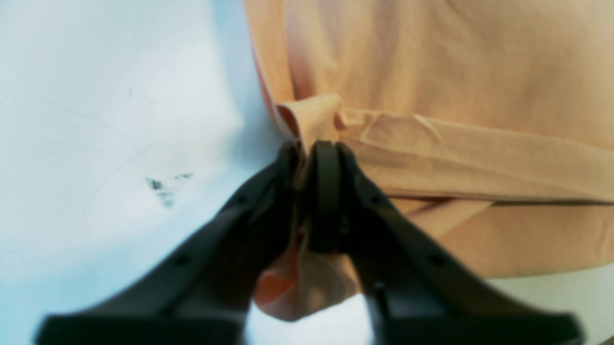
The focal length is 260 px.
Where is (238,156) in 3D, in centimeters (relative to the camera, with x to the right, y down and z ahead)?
(-2.9, -0.7, 10.2)

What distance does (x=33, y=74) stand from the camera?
0.093 metres

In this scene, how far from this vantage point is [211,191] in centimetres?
10.1

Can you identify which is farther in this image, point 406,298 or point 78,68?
point 78,68

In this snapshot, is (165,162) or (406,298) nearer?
(406,298)

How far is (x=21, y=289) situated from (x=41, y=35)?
3.75 inches

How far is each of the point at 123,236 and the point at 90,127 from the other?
0.139ft

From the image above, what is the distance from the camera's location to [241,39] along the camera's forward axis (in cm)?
10.0

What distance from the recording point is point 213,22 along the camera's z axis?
0.324ft

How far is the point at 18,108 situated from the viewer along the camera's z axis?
93 mm

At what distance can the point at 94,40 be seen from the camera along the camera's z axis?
9.4cm

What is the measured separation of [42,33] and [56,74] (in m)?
0.016

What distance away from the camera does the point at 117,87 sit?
9.6 centimetres

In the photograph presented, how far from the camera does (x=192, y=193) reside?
10.1 cm

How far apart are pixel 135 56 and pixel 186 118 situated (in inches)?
1.13

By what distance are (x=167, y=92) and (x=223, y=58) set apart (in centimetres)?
2.5

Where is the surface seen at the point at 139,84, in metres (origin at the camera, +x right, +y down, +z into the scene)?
(-0.064, -0.034, 0.097)

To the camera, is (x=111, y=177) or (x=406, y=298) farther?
(x=111, y=177)

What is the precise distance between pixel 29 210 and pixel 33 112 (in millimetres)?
36

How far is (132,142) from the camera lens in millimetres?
97

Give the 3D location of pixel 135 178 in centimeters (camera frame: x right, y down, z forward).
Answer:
(-6.7, 0.1, 9.8)
